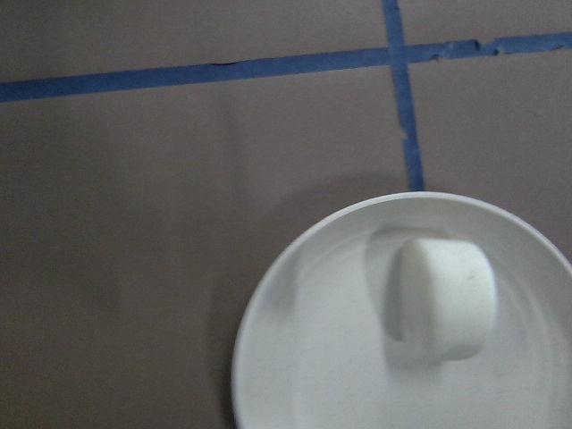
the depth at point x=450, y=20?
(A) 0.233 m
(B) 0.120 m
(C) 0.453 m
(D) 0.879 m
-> A
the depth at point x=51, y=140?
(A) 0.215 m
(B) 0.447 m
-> A
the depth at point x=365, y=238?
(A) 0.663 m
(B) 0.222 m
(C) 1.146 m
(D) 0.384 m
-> B
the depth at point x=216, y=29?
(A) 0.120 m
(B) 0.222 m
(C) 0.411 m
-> B
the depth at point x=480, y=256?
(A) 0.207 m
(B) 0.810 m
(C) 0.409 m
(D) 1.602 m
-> A
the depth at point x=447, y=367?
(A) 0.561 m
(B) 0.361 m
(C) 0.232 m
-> C
